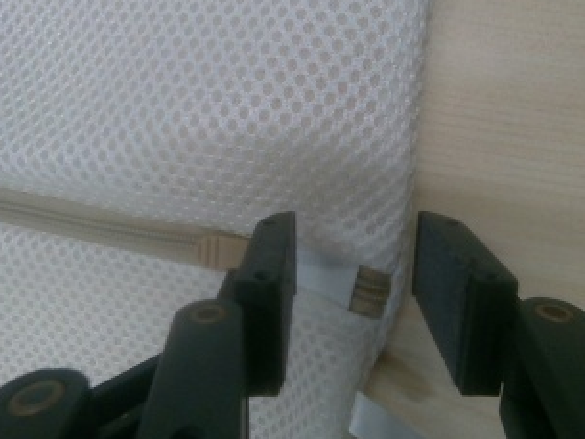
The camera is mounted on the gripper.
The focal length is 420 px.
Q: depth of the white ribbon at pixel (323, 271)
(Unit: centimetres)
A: Somewhere near 10.2 cm.
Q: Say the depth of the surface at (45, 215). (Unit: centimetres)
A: It's 12.6 cm away.
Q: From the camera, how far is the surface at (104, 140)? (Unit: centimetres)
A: I'd estimate 11.0 cm.
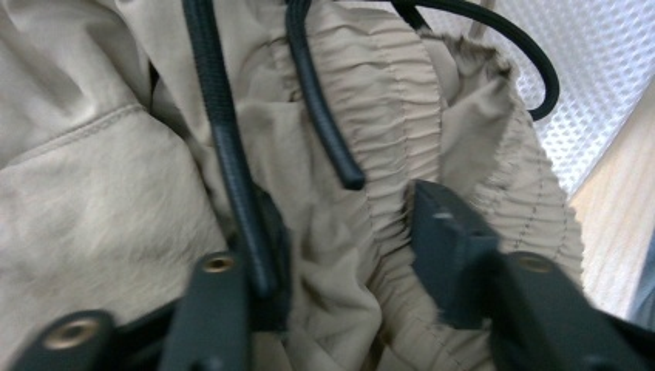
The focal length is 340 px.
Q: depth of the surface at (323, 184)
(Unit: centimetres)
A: Somewhere near 9.1 cm.
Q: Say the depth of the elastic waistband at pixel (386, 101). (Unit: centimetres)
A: It's 9.3 cm away.
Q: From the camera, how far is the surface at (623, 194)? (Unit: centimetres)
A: I'd estimate 13.8 cm.
